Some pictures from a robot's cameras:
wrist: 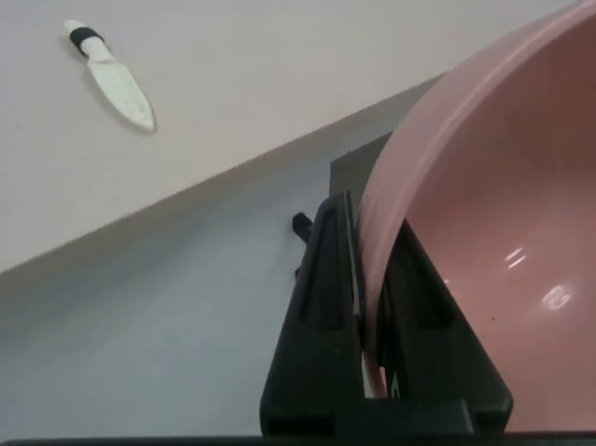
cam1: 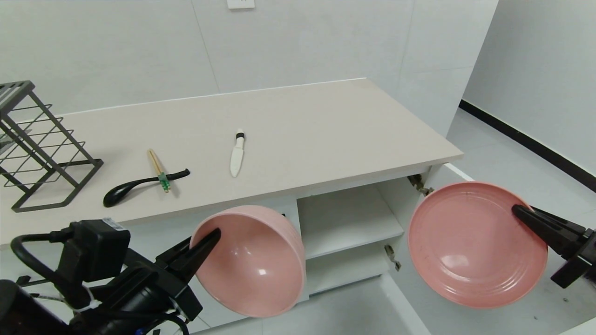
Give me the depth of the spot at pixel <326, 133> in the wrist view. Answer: 0.297 metres
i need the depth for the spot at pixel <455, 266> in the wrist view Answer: 0.152 metres
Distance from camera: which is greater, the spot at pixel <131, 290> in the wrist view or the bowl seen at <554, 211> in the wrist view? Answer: the spot at pixel <131, 290> in the wrist view
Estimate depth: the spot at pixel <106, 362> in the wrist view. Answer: 0.317 metres
